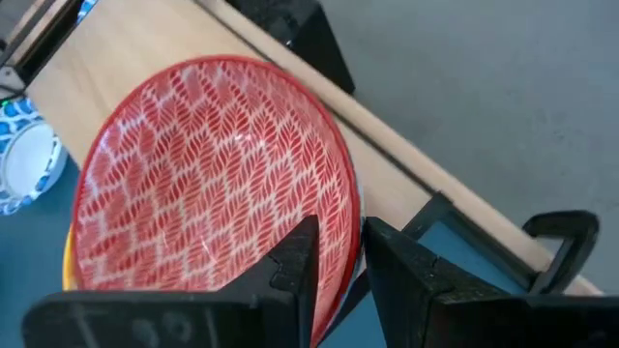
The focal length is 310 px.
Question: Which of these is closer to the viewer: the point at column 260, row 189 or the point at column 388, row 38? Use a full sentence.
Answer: In this photo, of the point at column 260, row 189 and the point at column 388, row 38, the one closer to the camera is the point at column 260, row 189.

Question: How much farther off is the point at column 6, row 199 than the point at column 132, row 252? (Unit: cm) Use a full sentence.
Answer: The depth gap between the point at column 132, row 252 and the farther point at column 6, row 199 is 36.1cm.

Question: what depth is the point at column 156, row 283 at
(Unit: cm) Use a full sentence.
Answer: The point at column 156, row 283 sits 13.9cm from the camera.

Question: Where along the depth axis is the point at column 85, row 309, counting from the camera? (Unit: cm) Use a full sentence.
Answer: As far as I can tell, the point at column 85, row 309 is 3.3cm from the camera.

